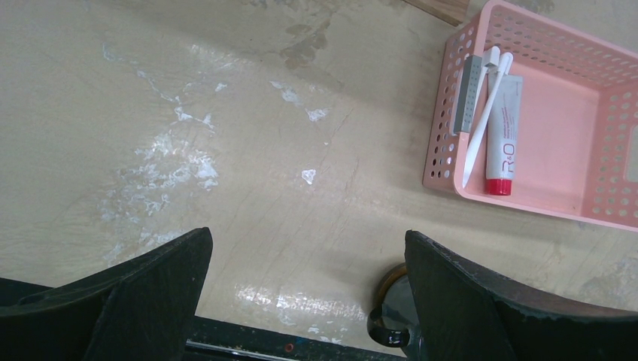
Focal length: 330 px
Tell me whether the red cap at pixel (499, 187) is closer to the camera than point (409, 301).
Nope

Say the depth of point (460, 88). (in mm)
338 mm

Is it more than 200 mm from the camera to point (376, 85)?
Yep

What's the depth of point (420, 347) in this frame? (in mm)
283 mm

